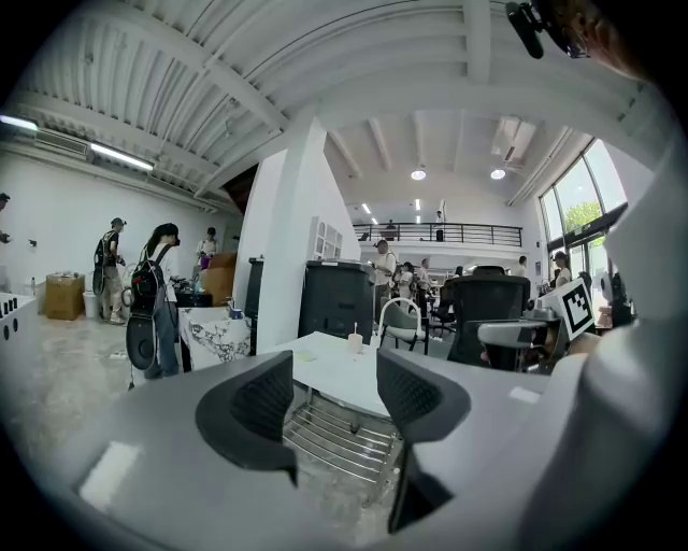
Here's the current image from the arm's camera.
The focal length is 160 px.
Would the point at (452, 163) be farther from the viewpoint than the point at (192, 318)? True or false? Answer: true
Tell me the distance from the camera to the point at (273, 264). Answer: ~1.11m
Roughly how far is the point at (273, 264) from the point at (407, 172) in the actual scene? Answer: ~7.24m
